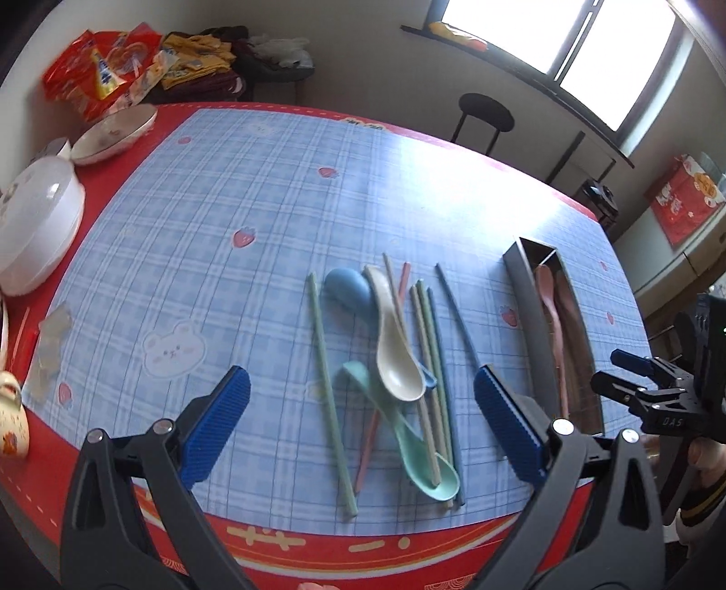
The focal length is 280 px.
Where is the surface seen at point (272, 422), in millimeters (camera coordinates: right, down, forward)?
(-73, 106, 200)

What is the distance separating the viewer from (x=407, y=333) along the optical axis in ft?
0.818

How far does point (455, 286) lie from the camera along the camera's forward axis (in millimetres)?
317

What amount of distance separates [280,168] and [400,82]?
975 millimetres

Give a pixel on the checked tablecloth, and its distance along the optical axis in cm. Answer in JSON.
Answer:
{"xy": [227, 272], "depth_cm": 25.9}

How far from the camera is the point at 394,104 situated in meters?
1.045

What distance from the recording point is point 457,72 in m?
0.875

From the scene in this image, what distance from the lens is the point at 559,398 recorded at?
0.222 meters

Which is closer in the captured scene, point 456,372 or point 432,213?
point 456,372

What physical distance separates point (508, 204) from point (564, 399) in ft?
1.165

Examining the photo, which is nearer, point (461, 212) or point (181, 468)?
point (181, 468)

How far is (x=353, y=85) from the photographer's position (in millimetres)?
970

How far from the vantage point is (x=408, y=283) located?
302 mm

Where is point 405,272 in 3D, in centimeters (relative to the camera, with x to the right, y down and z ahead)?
(4.4, -2.0, 28.9)

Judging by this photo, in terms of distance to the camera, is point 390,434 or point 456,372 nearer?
point 390,434

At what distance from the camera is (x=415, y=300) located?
28.8cm

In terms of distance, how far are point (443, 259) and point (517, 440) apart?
28.5 centimetres

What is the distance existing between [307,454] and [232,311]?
144 millimetres
